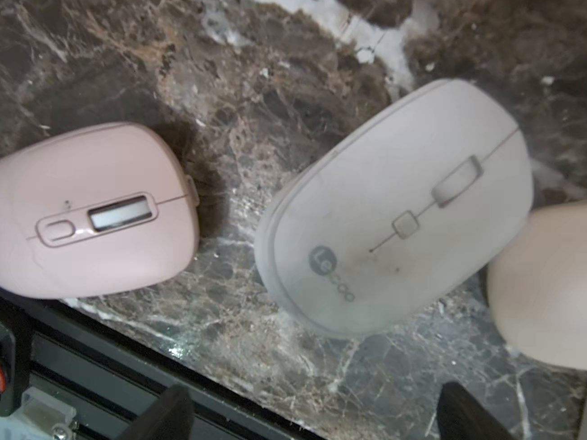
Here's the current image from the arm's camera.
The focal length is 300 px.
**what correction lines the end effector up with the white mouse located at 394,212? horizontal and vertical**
right by 0.023 metres / up by 0.051 metres

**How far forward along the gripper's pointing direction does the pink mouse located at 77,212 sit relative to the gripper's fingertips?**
0.032 metres

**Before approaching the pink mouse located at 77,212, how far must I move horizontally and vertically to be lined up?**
left by 0.082 metres / up by 0.046 metres

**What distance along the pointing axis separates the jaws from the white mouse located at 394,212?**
0.020 metres

